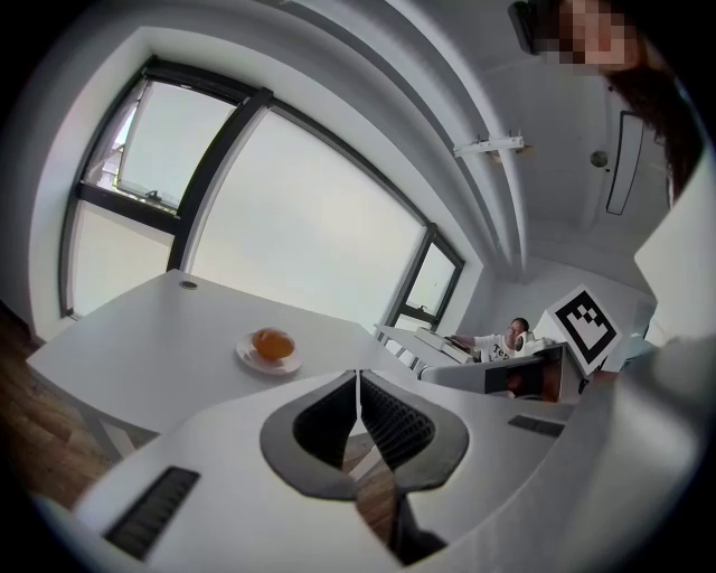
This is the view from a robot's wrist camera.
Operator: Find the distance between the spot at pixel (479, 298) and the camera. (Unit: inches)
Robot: The depth is 77.4 in.
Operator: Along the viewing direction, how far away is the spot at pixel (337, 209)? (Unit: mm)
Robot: Looks like 1060 mm.
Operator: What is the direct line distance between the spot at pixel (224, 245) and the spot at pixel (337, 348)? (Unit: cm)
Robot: Estimated: 83.9 cm.
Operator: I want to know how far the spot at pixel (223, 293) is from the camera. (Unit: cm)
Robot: The camera is 49.3 cm from the spot at pixel (223, 293).
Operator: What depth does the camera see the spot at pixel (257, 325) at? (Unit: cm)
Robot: 43.4 cm.
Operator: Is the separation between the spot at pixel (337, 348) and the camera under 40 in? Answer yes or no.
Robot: Yes.
